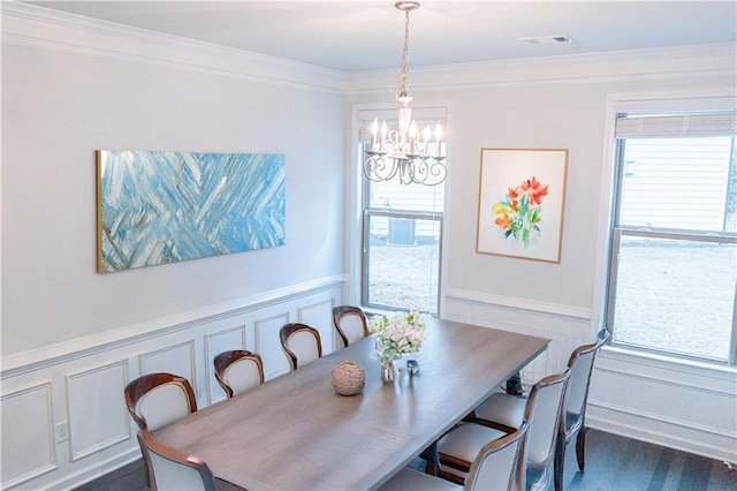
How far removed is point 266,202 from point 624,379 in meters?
3.01

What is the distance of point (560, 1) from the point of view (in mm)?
2848

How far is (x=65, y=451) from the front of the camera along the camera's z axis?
353cm

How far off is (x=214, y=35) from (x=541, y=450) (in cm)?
310

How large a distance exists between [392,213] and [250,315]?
5.38 feet

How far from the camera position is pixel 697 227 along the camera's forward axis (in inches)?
164

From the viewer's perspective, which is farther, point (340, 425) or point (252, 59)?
point (252, 59)

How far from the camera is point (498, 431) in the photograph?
3309mm

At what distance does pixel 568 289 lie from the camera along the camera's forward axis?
179 inches

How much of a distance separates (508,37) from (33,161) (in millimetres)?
2839

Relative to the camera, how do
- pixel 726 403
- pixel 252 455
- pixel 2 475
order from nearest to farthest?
pixel 252 455, pixel 2 475, pixel 726 403

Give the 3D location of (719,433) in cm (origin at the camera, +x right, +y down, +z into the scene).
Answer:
(238, 128, 408)

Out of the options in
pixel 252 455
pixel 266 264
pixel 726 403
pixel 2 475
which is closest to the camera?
pixel 252 455

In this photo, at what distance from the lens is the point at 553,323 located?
4660 mm

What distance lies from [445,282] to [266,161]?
180cm

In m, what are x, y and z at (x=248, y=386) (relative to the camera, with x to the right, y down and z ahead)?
(-0.68, 0.79, 3.38)

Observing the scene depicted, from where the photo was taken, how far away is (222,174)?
14.2 feet

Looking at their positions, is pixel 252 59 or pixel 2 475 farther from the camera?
pixel 252 59

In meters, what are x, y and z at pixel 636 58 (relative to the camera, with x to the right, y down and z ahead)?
(1.83, -1.28, 4.09)

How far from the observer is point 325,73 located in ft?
16.9

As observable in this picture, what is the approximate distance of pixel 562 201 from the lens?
4520 millimetres

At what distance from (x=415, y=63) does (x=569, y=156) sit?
1.40 m
